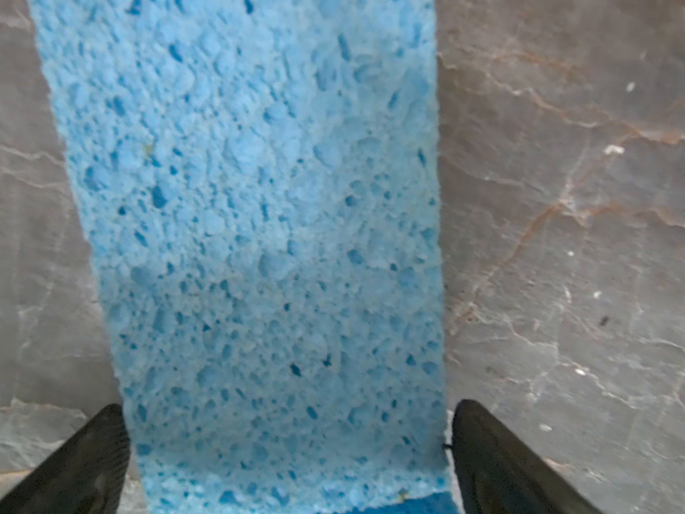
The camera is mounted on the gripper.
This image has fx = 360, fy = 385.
The distance between the lens and point (447, 117) is 9.1 centimeters.
From the lens, point (92, 512) is about 8.0 centimeters away.
Point (365, 108) appears at a camera distance of 7.4 centimeters.
